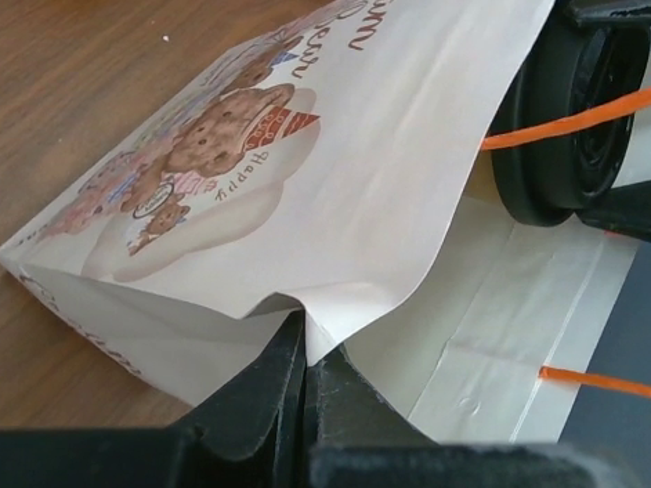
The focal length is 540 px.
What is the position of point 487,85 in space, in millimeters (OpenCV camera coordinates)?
(42, -41, 138)

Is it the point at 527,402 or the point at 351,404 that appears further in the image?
the point at 527,402

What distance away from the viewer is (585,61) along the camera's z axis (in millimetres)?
161

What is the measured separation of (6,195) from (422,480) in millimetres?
378

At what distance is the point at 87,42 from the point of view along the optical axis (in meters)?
0.38

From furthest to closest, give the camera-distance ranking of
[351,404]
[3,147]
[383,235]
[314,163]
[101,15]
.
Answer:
[101,15] → [3,147] → [314,163] → [383,235] → [351,404]

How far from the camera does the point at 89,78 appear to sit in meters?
0.38

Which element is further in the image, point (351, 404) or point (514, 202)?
point (514, 202)

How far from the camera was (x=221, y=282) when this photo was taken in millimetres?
148

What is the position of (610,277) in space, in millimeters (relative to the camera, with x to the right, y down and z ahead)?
(127, 15, 235)

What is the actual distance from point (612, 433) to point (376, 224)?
0.54 meters

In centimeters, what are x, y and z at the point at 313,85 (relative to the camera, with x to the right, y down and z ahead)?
(-0.4, -5.4, 18.1)

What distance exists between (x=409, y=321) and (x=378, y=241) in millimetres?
118

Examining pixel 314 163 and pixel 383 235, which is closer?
pixel 383 235

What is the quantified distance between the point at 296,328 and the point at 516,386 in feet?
0.44

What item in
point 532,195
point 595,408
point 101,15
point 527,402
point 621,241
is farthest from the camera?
point 595,408

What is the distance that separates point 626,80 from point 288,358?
6.31 inches

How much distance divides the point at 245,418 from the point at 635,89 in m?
0.19

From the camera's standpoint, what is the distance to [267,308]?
133mm

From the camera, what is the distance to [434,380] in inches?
8.80

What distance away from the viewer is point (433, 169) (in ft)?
0.44

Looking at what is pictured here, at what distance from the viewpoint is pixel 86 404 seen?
346mm

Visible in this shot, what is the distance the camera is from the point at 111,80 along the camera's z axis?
386 mm
